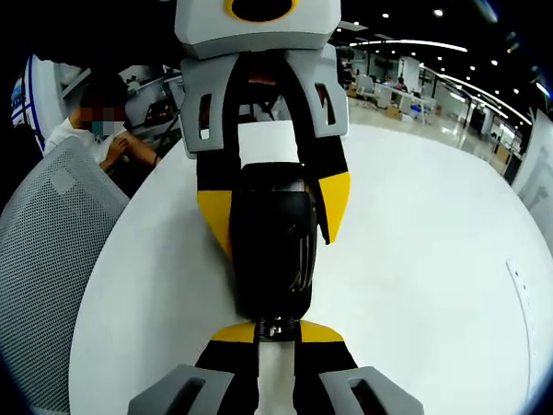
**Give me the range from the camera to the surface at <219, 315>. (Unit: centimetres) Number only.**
12.7

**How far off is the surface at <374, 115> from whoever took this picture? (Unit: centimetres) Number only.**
302.9

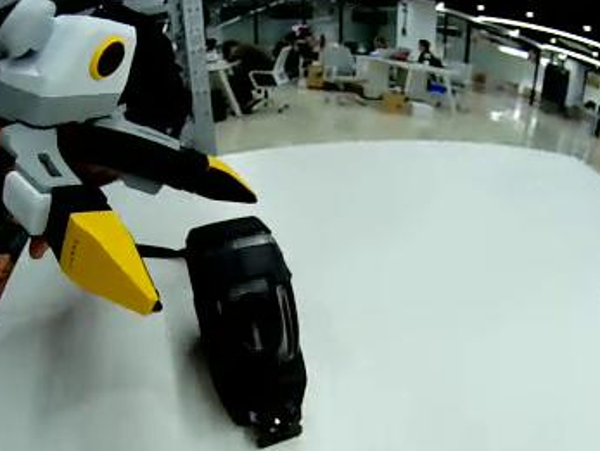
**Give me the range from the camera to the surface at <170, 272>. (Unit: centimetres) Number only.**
29.2

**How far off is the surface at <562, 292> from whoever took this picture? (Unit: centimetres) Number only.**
27.7

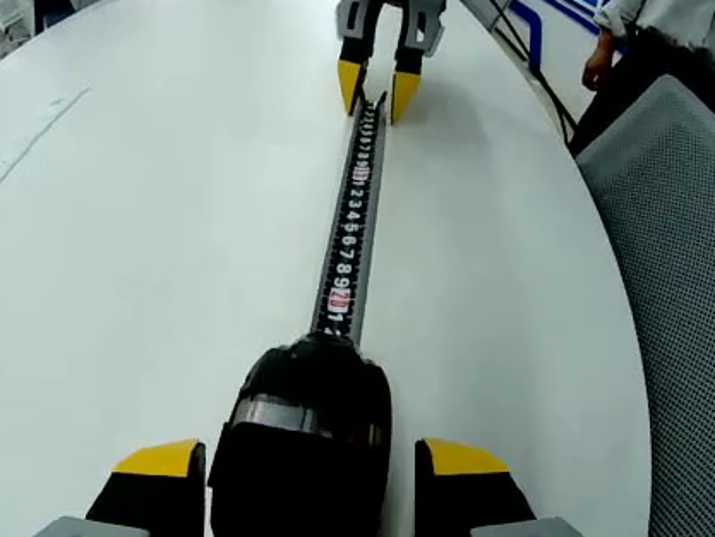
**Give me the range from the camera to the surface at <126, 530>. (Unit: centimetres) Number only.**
4.8

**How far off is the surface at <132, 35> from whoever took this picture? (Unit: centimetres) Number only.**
45.0

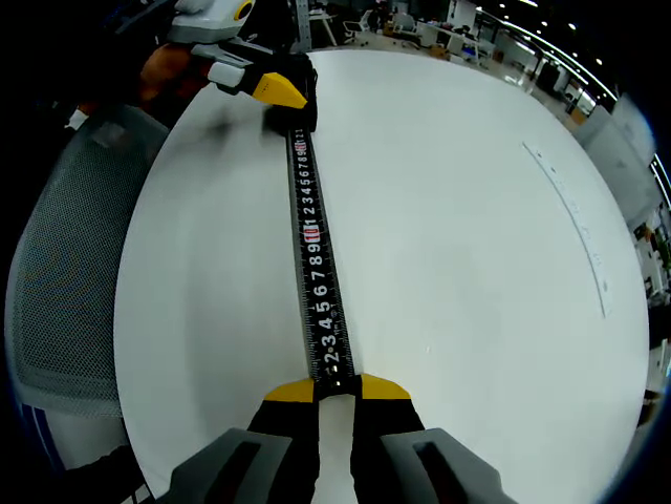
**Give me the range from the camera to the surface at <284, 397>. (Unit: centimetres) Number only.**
8.1

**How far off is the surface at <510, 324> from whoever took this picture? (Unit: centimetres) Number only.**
13.8

